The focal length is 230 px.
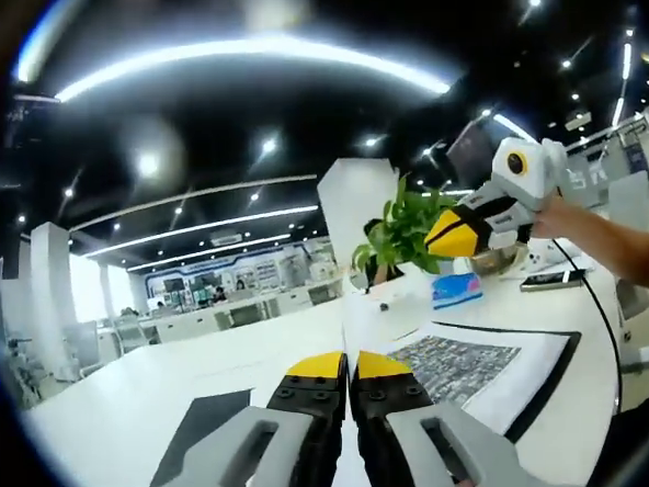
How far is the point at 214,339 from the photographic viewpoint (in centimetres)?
82.0

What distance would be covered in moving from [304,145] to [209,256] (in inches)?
159.94

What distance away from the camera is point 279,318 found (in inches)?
40.79

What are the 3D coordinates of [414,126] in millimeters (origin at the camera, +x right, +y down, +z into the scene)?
(1489, -1977, 3333)

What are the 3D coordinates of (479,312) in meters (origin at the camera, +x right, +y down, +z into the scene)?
(0.306, 0.139, 0.372)

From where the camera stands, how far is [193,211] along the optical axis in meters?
4.27

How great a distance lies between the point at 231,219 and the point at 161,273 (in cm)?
296.9

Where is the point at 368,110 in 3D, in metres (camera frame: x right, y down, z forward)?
(0.597, -1.893, 2.859)

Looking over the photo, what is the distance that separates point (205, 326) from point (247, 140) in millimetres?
2469

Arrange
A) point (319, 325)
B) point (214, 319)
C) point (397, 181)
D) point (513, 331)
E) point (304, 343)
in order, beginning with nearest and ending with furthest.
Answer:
1. point (513, 331)
2. point (304, 343)
3. point (319, 325)
4. point (214, 319)
5. point (397, 181)

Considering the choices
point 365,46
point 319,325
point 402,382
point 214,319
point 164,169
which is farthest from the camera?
point 164,169

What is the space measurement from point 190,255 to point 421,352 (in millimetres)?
6466

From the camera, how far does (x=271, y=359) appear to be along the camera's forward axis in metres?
0.47

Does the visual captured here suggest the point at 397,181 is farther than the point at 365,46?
Yes

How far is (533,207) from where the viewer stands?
0.554 ft

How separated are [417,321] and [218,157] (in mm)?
3477

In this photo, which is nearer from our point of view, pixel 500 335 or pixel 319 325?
pixel 500 335

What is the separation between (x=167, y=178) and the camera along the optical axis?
117.94 inches

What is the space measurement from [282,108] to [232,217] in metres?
3.13

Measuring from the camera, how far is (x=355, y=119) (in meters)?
3.01

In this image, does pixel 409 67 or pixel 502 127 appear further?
pixel 502 127

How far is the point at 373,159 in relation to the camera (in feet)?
12.67

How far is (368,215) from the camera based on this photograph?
11.425ft
